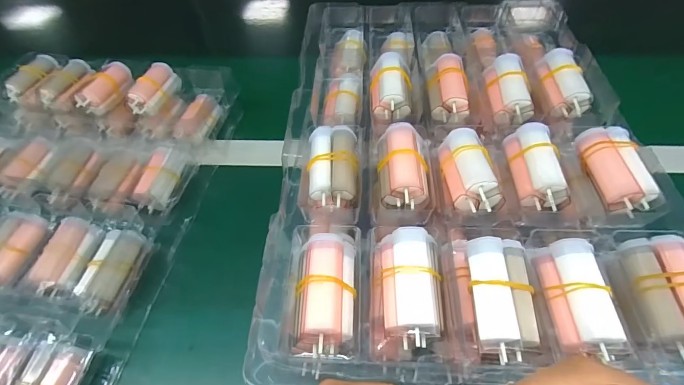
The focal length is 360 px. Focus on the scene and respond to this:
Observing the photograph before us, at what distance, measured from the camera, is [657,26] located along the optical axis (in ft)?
4.742

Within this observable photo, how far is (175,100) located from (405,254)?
349 millimetres

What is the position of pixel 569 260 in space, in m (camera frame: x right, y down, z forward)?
(0.138, 0.041, 0.218)

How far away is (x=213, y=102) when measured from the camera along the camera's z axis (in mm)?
420

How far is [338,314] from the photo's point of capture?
207 mm

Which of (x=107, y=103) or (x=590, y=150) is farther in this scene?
(x=107, y=103)

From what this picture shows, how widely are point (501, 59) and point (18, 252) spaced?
45.7 centimetres

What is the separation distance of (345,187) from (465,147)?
0.305 ft

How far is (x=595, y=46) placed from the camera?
1.658 m

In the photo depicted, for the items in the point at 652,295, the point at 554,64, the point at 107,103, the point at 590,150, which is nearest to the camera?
the point at 652,295

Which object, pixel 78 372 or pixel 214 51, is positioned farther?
pixel 214 51

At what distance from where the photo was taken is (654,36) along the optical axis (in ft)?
4.835

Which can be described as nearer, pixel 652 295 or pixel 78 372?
pixel 652 295

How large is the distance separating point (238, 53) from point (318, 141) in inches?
43.49

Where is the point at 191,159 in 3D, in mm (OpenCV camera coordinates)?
(-155, -34, 372)

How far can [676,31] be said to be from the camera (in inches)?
55.61

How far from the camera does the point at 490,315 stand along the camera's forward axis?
205 millimetres

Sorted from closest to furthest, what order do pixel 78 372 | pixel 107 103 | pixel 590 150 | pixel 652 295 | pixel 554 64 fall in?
pixel 652 295
pixel 78 372
pixel 590 150
pixel 554 64
pixel 107 103

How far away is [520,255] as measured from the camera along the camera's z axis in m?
0.219

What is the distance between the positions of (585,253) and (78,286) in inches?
14.47

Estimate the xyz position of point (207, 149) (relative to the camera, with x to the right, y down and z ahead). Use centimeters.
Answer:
(-14.8, -4.7, 39.8)

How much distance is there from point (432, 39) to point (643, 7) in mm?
1602

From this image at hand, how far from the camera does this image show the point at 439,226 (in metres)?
0.284
